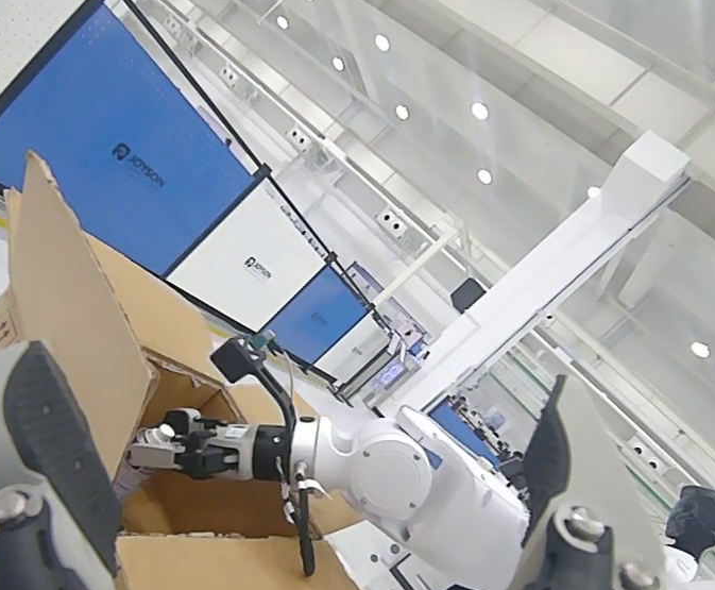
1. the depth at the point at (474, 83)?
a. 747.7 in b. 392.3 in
b. 392.3 in
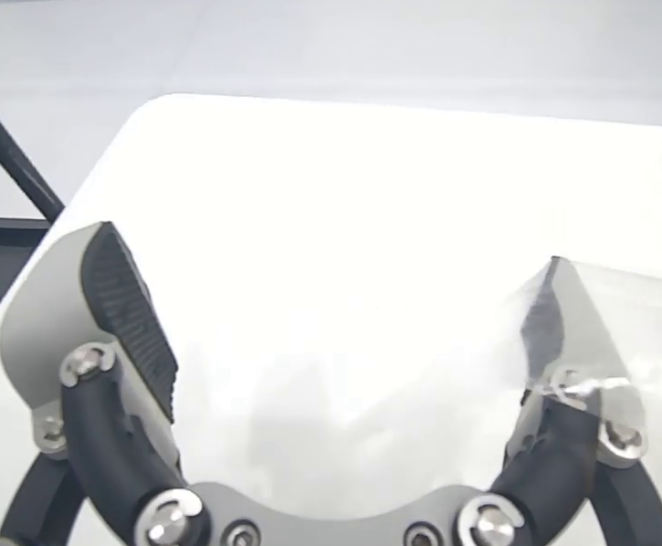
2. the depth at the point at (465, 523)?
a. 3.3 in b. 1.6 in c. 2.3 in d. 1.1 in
c. 2.3 in
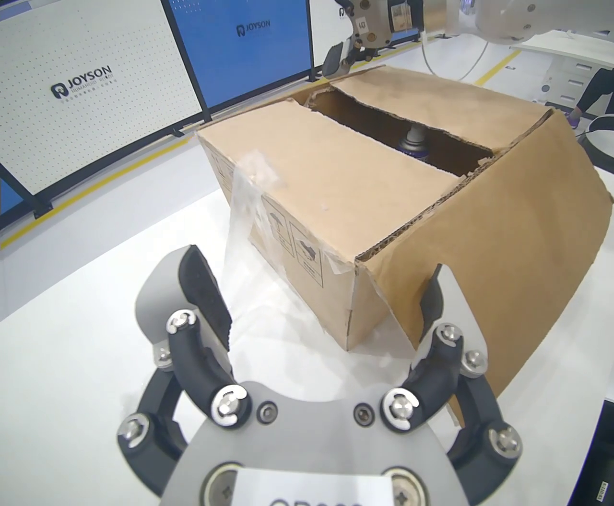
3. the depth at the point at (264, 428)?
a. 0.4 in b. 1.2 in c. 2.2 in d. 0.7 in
c. 2.2 in
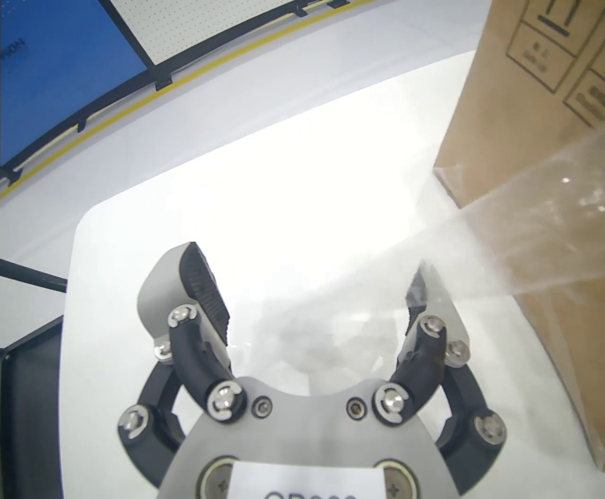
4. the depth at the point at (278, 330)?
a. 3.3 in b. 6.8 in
b. 6.8 in
